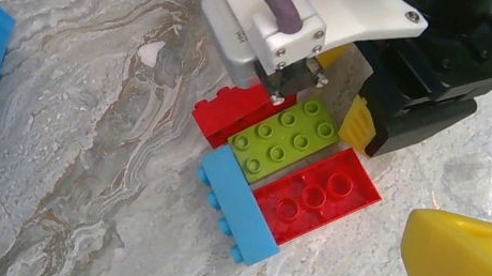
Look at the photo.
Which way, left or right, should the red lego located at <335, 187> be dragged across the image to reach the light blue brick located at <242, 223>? Left.
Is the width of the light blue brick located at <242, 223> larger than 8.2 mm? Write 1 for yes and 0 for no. 1
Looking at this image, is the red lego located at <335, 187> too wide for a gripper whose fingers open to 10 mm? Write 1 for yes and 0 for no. 1
